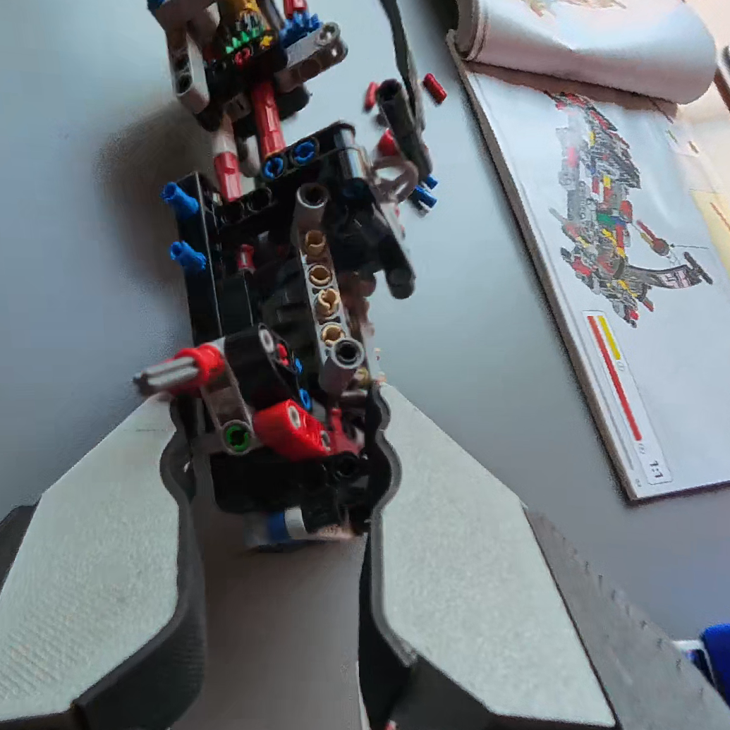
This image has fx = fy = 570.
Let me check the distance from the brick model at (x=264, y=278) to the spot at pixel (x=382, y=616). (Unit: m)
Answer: 0.094 metres
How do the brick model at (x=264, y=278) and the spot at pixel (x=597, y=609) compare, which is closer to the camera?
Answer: Going with the spot at pixel (x=597, y=609).
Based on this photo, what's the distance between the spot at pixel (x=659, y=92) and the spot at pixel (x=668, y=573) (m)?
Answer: That's roughly 0.315 metres.
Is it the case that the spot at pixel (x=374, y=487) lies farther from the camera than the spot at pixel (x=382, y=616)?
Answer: yes
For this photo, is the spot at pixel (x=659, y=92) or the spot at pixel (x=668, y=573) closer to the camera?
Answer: The spot at pixel (x=668, y=573), I think.
